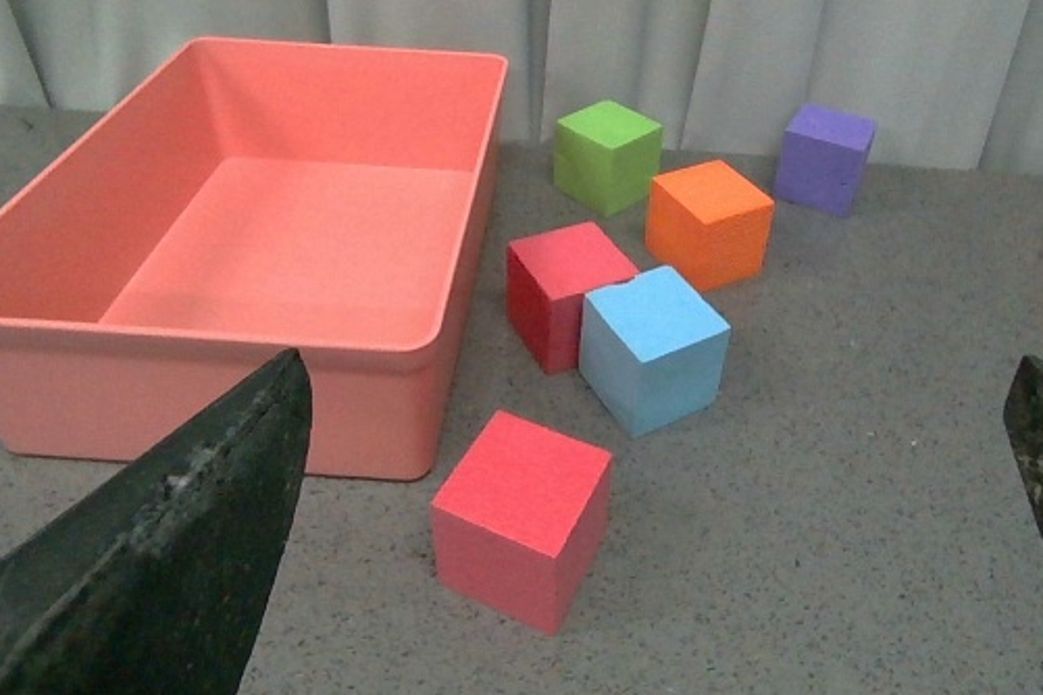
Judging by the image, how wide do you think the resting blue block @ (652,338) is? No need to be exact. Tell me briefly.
Around 0.08 m, I'd say.
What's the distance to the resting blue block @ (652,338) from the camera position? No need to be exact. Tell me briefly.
Its depth is about 0.43 m.
